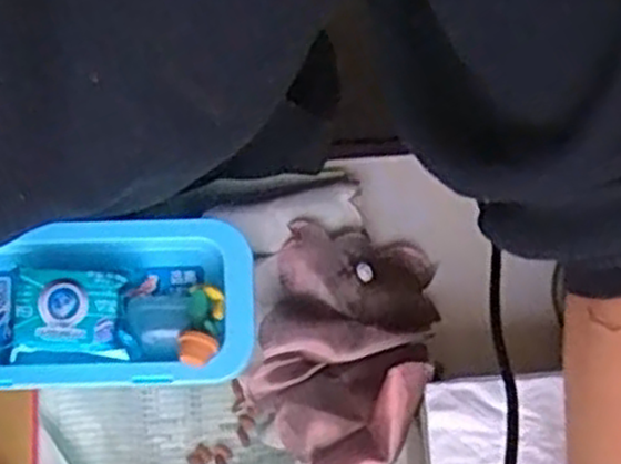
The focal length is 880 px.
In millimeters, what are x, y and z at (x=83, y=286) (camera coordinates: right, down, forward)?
(-113, 27, 435)

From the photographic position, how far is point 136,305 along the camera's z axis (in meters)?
0.442

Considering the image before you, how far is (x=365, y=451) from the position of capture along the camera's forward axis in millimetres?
503

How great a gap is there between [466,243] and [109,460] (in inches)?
10.37

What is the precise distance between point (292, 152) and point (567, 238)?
23.4 centimetres

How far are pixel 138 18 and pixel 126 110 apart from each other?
0.100 ft

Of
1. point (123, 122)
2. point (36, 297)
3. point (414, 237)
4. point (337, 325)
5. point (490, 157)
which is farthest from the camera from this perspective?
point (414, 237)

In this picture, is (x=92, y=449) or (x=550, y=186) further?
(x=92, y=449)

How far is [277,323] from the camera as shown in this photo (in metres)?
0.520

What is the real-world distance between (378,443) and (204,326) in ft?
0.434

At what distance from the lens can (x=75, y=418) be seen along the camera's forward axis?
53.9 centimetres

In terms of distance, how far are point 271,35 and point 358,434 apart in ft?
1.006

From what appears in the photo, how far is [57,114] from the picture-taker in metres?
0.264

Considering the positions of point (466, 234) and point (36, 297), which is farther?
point (466, 234)

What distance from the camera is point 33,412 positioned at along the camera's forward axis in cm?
54.2

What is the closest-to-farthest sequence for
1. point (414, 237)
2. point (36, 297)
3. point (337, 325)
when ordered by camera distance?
point (36, 297)
point (337, 325)
point (414, 237)

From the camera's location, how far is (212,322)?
1.445ft

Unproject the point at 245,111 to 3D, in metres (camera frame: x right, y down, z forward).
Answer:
(-0.021, -0.040, 0.287)

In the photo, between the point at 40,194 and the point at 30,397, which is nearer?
the point at 40,194

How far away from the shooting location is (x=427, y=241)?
58.3 centimetres

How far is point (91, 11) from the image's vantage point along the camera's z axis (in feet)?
0.815

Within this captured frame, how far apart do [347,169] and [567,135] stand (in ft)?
1.037

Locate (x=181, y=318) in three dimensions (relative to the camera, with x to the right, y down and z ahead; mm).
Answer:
(-65, 44, 443)
